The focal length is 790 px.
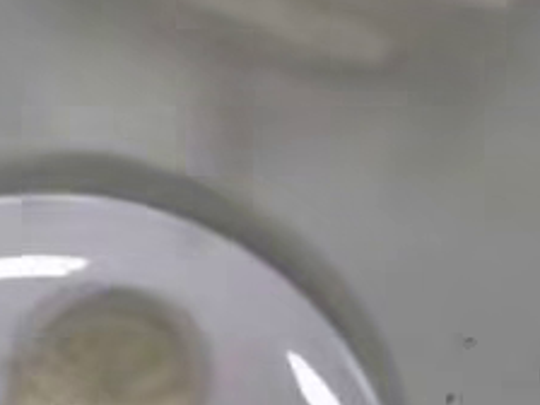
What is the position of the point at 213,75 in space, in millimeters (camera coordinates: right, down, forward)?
(-28, -60, 383)

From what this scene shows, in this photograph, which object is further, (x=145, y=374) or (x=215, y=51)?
(x=215, y=51)

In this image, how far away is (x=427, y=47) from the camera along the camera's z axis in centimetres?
41.6

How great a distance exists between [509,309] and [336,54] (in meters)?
0.153

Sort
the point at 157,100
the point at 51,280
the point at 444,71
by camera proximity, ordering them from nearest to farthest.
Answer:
the point at 51,280 < the point at 157,100 < the point at 444,71

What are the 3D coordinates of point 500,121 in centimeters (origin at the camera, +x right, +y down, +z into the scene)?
(11.6, -4.1, 42.0)

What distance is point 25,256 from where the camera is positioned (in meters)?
0.329

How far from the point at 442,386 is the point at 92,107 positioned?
0.214 m

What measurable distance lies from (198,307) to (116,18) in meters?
0.143

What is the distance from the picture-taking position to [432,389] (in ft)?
1.269

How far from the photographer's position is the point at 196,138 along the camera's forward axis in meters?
0.375

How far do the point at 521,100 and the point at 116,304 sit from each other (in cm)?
23.4

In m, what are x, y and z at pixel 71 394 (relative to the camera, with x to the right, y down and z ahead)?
(-0.087, 0.084, 0.335)

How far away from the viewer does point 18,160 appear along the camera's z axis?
0.351m

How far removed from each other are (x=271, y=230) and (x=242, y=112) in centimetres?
5.9

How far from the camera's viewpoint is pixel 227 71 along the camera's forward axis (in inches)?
15.15

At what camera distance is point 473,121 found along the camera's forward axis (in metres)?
0.416

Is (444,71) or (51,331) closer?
(51,331)

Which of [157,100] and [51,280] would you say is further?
[157,100]

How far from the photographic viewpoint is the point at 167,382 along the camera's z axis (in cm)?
34.6

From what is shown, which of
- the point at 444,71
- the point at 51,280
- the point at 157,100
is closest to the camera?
the point at 51,280

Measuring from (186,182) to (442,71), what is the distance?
14.5cm

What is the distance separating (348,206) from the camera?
0.390m
